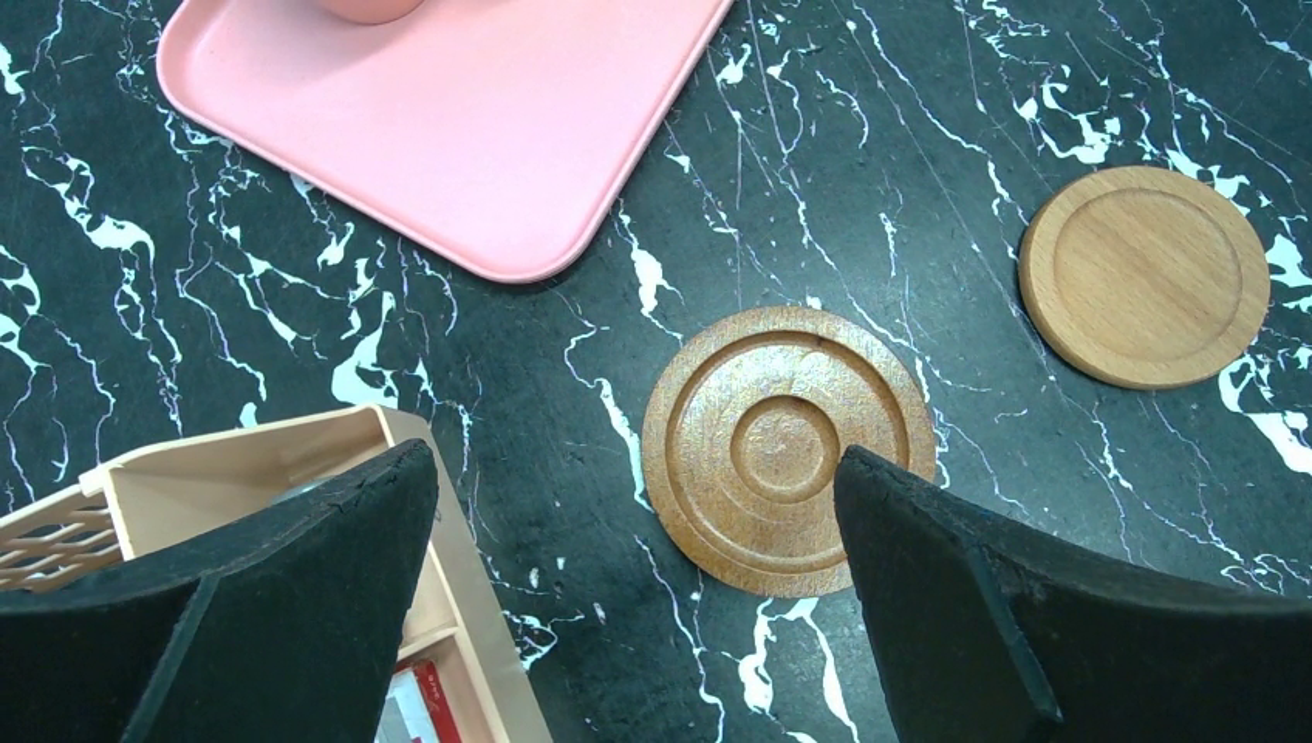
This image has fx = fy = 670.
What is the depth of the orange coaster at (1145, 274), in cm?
24.8
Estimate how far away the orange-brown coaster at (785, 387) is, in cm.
25.3
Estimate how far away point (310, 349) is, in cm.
28.1
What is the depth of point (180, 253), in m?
0.292
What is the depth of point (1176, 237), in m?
0.258
